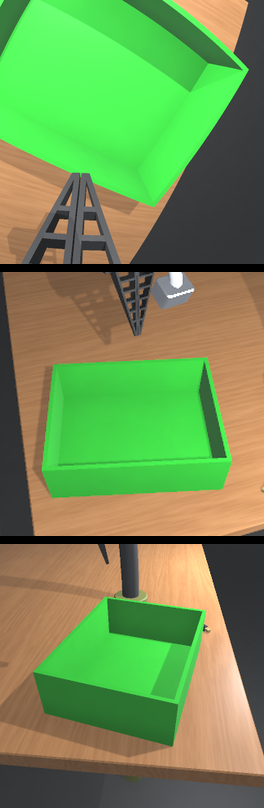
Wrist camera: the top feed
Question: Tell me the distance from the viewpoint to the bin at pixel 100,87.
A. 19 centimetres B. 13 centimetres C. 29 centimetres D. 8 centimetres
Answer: C

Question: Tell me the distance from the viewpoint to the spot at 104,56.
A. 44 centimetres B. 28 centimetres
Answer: B

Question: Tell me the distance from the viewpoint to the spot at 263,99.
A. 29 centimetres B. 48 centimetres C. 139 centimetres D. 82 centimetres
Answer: C

